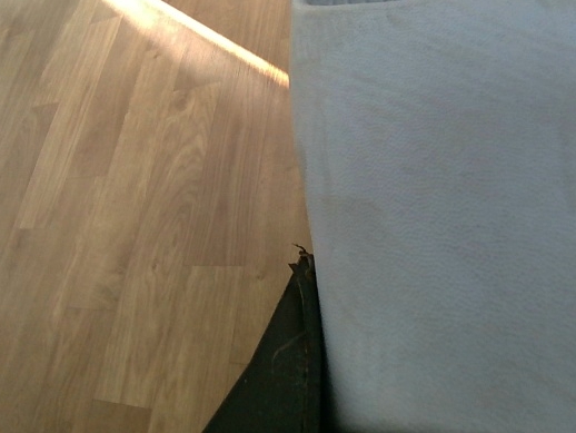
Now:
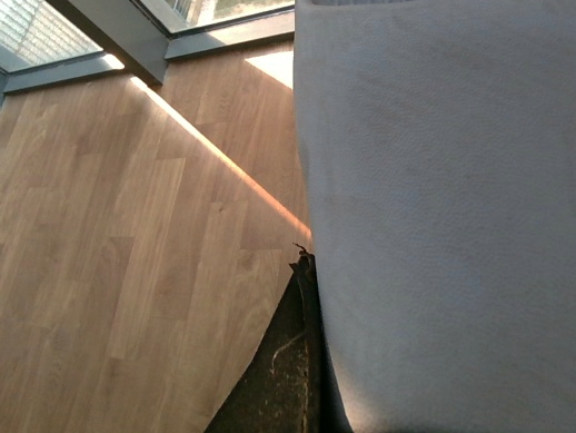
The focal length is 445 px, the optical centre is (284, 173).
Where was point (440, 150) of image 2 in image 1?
moved
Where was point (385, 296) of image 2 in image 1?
moved
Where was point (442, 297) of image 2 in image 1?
moved
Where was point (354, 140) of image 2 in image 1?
moved
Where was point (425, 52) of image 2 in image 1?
moved
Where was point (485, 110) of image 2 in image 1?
moved
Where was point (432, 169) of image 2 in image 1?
moved
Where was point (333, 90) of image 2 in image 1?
moved
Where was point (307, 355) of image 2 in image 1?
on the gripper
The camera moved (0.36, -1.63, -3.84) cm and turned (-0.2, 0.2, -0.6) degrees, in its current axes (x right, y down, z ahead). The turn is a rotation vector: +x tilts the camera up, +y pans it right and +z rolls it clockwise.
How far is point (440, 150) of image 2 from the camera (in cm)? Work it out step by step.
Same point in image 1: it moved, so can't triangulate
Estimated depth ≈ 6.8 cm
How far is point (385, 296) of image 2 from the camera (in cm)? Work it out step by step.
Same point in image 1: it moved, so can't triangulate
Estimated depth ≈ 6.8 cm
